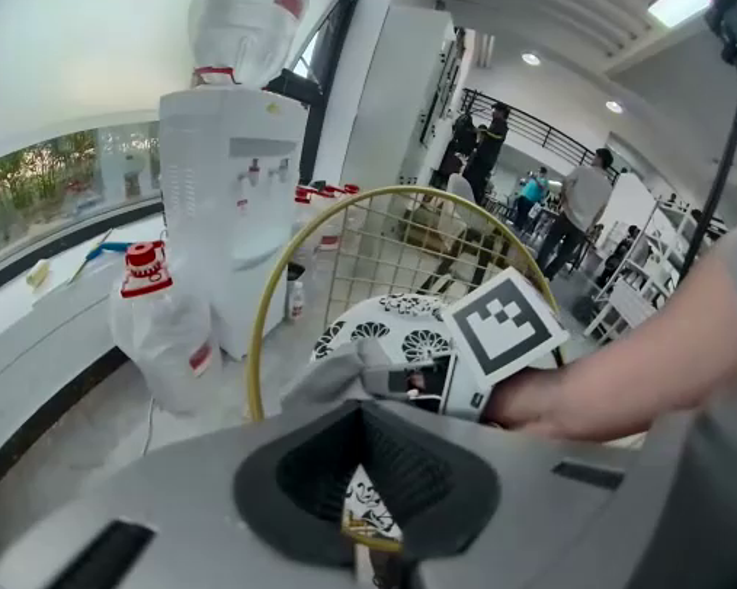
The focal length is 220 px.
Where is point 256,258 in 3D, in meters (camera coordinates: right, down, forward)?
(-0.317, -0.104, 0.579)

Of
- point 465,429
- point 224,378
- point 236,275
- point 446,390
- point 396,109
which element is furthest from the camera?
point 396,109

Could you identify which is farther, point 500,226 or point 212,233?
point 212,233

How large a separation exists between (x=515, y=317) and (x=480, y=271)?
0.742m

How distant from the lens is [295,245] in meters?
0.251

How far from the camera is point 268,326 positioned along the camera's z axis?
2.769ft

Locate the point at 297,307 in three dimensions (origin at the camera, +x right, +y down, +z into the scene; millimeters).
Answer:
(-302, 56, 904)

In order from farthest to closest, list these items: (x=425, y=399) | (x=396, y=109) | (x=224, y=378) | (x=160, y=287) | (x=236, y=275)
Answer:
1. (x=396, y=109)
2. (x=224, y=378)
3. (x=236, y=275)
4. (x=160, y=287)
5. (x=425, y=399)

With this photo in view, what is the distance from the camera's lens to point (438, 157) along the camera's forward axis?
213.9 centimetres

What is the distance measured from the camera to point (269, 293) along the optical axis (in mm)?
226

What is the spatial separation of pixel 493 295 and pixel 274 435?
0.509ft

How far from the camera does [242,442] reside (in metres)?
0.061

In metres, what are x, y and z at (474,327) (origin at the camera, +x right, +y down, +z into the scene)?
(0.075, 0.024, 0.148)

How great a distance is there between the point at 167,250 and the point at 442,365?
26.53 inches

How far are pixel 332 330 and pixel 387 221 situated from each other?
4.806 feet

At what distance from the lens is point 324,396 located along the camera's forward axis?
0.223 m

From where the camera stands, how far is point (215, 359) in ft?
1.962

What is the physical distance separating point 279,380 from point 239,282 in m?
0.398

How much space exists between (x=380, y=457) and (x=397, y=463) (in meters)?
0.013

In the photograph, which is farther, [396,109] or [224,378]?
[396,109]

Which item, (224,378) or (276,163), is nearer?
(276,163)

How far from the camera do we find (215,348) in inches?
23.92

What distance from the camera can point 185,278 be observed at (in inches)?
17.04
